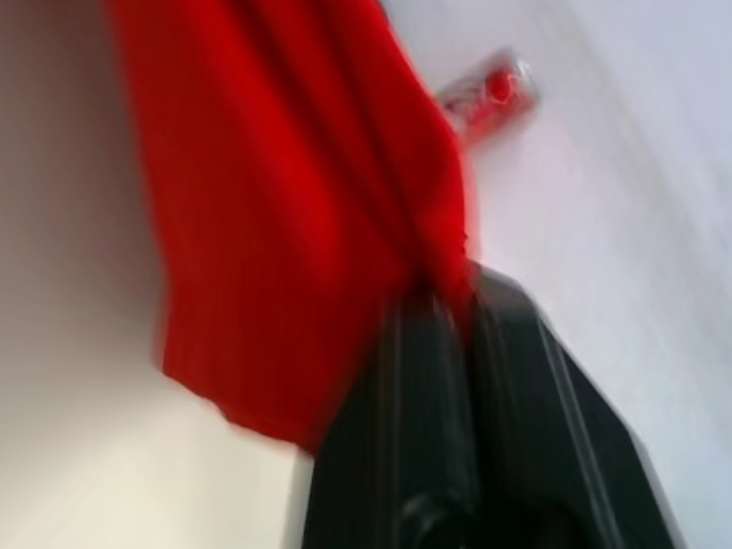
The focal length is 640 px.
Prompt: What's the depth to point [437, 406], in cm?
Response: About 6.3 centimeters

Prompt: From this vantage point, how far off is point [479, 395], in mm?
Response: About 68 millimeters

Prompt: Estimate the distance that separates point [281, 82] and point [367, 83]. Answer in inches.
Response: About 0.6 inches

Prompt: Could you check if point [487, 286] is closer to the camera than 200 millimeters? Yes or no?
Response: Yes

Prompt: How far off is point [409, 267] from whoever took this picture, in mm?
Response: About 88 millimeters

